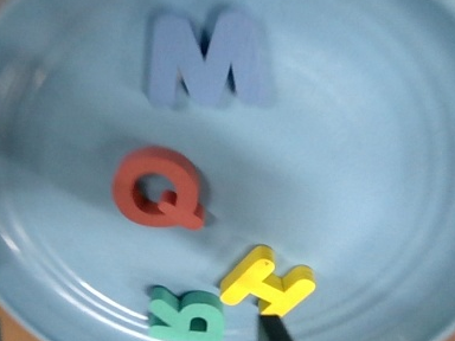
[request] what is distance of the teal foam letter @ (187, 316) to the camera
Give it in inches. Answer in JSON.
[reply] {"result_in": 7.9}
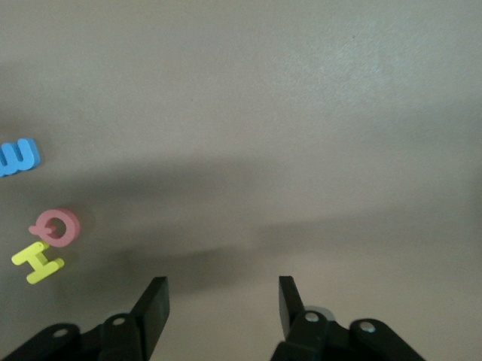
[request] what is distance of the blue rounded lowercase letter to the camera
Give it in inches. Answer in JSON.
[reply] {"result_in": 9.0}
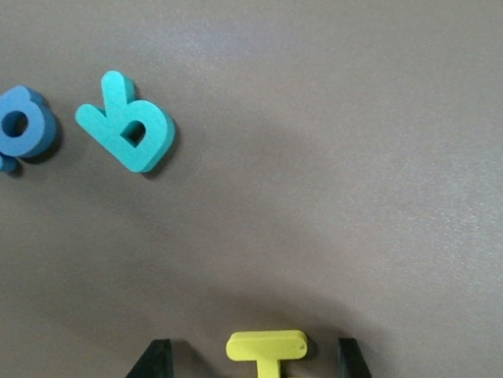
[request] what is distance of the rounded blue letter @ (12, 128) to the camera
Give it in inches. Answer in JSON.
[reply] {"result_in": 5.9}
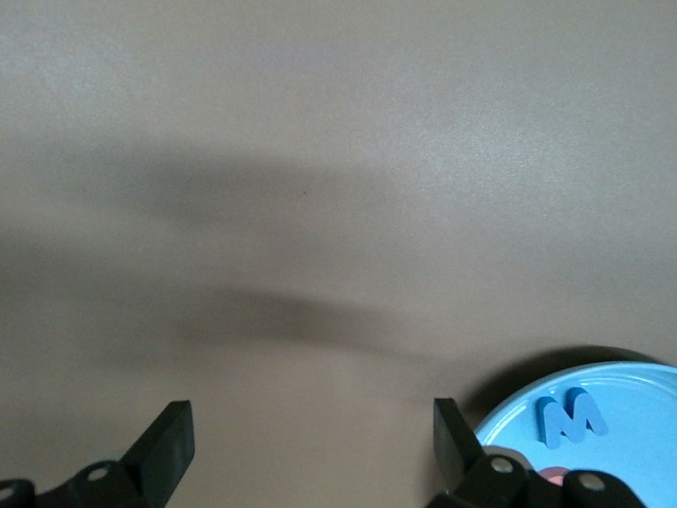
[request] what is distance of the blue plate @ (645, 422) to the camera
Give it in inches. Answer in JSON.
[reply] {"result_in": 9.9}
